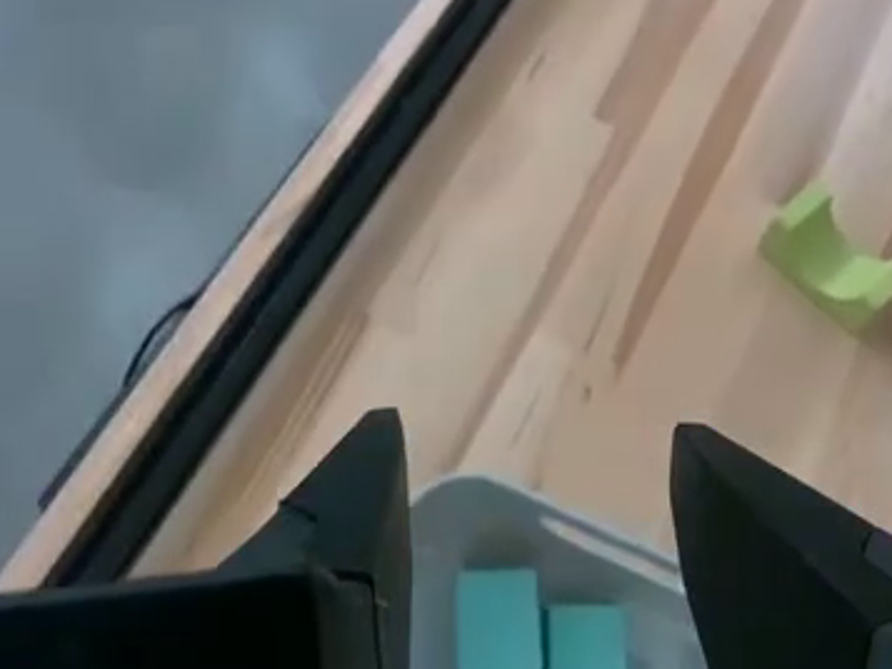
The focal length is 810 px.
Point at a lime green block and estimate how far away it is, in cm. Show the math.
Pixel: (848, 280)
Edge pixels: (780, 210), (885, 303)
Size in pixels = √((885 − 780)² + (303 − 210)²) = 140 px
Physical size ≈ 6.0 cm
Depth = focal length × physical size ÷ size in pixels = 810 × 6.0 ÷ 140 = 34.7 cm
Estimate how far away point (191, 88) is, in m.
1.46
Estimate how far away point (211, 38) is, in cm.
150.1
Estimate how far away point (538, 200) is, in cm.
39.2
